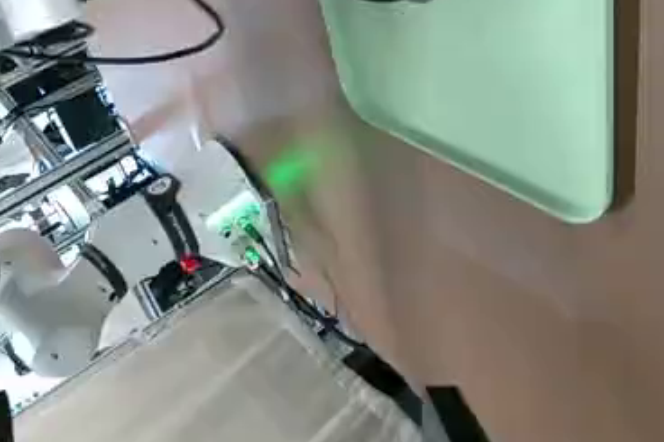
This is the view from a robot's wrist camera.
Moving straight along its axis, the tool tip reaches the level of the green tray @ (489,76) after 33.0 cm.
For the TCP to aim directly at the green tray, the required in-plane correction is 16.2 cm right and 6.5 cm up.
